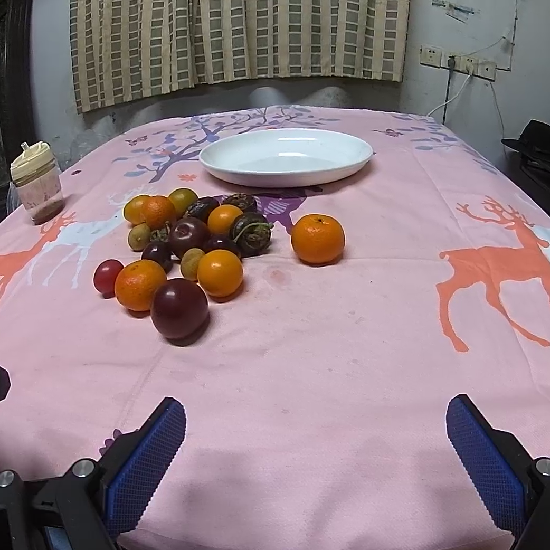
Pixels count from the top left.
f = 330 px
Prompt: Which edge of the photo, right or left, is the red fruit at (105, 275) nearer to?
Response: left

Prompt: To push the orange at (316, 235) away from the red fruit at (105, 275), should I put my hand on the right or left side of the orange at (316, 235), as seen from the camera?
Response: left

